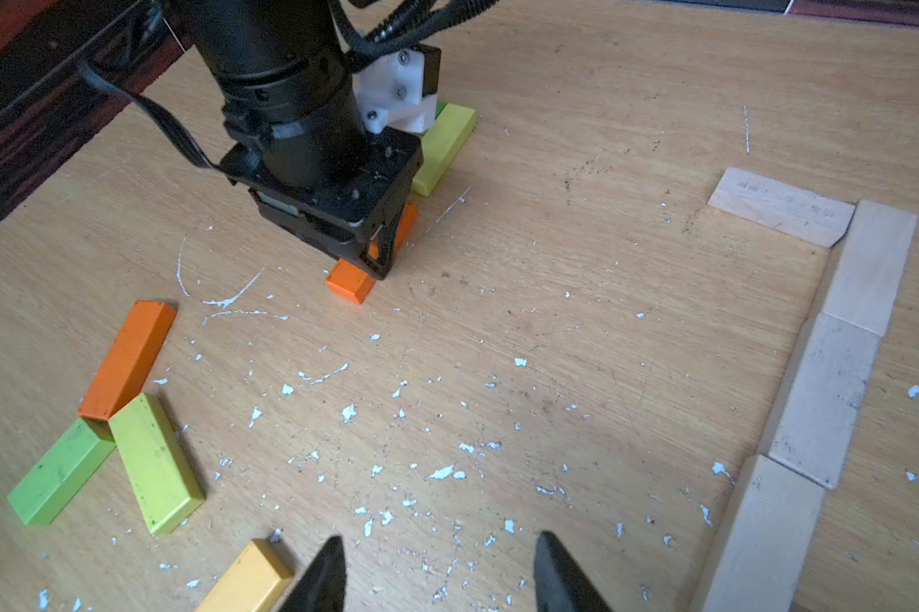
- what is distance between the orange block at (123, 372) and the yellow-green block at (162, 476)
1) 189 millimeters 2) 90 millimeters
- 2)
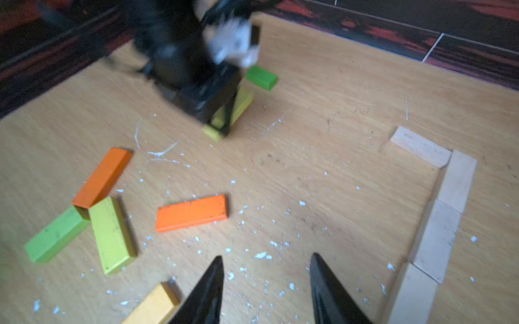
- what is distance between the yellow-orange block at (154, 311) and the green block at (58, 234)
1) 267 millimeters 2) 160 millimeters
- 2)
